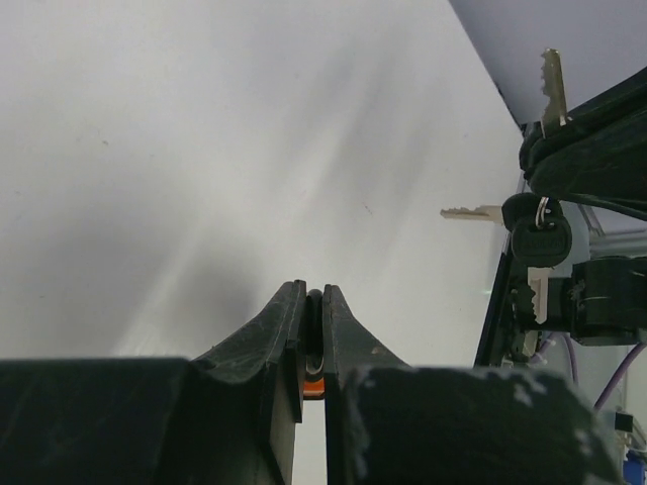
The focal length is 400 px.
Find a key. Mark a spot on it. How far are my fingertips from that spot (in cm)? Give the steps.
Where the fingertips would meet: at (315, 289), depth ~ 15.0 cm
Key: at (556, 113), depth ~ 12.8 cm
Ahead = object depth - fingertip depth = 12.8 - 15.0 = -2.2 cm
Right of the fingertips ~ 7.9 cm
Down from the fingertips ~ -5.9 cm
Straight-line distance = sqrt(ahead**2 + right**2 + down**2) = sqrt((-2.2)**2 + 7.9**2 + (-5.9)**2) = 10.1 cm
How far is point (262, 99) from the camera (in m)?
0.266
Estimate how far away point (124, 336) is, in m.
0.197
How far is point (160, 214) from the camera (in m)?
0.214
